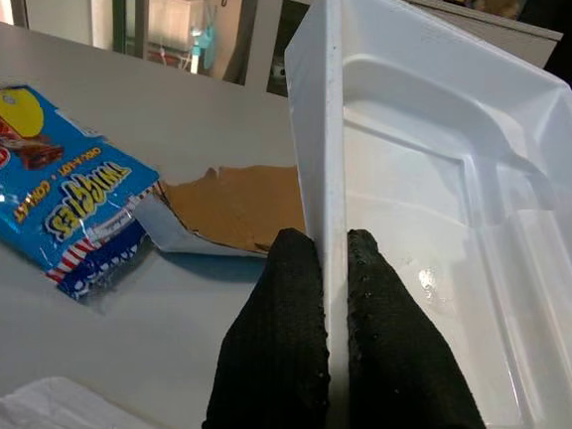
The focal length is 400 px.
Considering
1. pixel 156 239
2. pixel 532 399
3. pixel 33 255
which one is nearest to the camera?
pixel 532 399

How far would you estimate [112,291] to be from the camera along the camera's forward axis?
216mm

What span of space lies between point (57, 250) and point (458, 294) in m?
0.194

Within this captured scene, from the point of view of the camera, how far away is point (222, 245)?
0.252 m

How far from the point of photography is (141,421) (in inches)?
5.82

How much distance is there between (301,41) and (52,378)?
0.154m

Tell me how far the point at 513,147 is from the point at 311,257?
0.126 metres

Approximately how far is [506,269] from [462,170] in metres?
0.043

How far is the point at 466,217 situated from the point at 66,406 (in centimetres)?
16.4

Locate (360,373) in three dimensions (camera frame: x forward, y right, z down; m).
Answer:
(0.061, 0.011, 0.024)

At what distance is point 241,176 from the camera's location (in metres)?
0.333

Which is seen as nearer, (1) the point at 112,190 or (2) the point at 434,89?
(2) the point at 434,89

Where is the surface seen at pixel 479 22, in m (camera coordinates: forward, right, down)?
(0.921, 0.445, -0.443)

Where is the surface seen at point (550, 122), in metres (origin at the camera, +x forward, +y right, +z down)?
(0.159, 0.105, -0.037)

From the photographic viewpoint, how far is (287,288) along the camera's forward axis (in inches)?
2.60

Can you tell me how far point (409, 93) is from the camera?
5.89 inches

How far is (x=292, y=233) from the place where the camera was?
8.1 centimetres

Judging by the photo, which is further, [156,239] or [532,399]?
[156,239]

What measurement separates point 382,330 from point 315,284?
1.4 cm

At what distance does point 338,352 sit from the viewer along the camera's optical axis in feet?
0.221

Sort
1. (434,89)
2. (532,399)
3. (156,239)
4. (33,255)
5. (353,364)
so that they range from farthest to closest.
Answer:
(156,239), (33,255), (434,89), (532,399), (353,364)

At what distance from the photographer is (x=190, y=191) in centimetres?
30.0

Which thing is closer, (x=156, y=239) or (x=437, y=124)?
(x=437, y=124)
